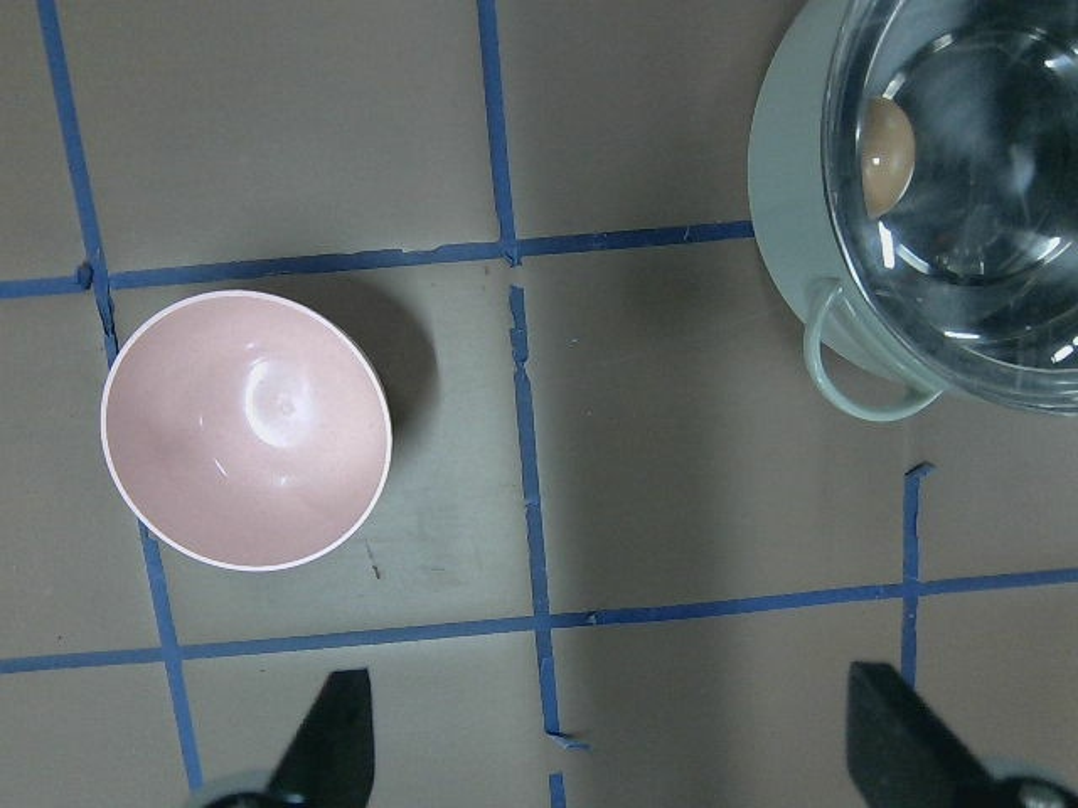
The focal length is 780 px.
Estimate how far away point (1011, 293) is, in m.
0.42
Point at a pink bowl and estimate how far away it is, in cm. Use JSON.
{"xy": [248, 438], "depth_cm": 46.4}
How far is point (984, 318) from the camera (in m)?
0.42
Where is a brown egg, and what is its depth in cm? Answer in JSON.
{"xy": [888, 143], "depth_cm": 38.7}
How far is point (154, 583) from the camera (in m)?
0.49
